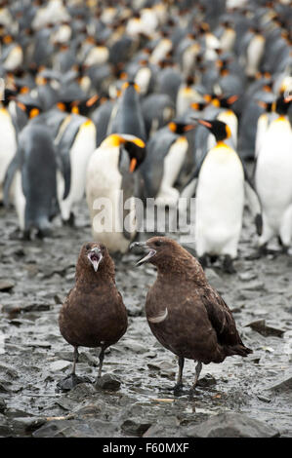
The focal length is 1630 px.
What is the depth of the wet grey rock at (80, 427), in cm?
734.0
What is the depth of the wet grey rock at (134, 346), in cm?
1028.9
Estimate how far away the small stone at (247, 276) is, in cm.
1433.2
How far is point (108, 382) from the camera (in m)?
8.617
